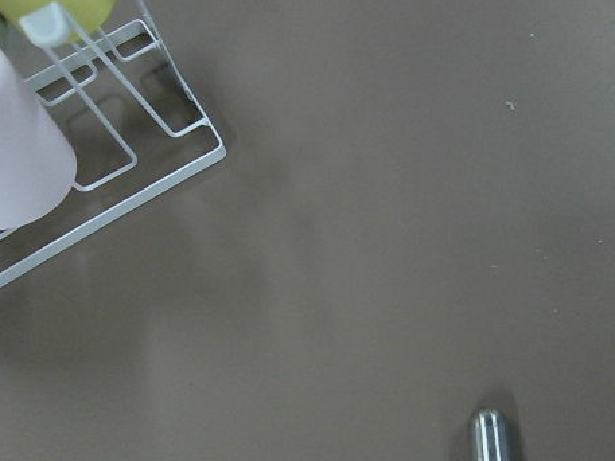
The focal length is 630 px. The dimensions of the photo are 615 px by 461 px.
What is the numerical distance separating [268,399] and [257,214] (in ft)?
0.418

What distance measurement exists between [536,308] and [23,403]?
1.105ft

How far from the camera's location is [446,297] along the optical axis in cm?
40.6

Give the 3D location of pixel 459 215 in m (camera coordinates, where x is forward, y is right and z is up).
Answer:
(0.426, 0.105, 0.010)

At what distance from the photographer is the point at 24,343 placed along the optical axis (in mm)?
424

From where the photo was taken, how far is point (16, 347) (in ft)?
1.389

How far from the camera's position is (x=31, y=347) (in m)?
0.422

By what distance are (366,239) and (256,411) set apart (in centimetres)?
13.5

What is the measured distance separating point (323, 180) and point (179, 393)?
17.3 cm

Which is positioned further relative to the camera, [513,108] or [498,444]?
[513,108]

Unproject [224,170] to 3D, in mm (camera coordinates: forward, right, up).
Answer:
(455, -59, 43)

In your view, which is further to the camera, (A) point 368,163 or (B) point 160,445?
(A) point 368,163

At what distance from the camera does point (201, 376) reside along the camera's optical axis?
404mm

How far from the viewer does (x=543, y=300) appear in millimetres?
400

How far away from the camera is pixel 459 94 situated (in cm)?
45.9

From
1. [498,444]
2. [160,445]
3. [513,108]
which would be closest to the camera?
[498,444]

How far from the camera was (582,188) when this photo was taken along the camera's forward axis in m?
0.424
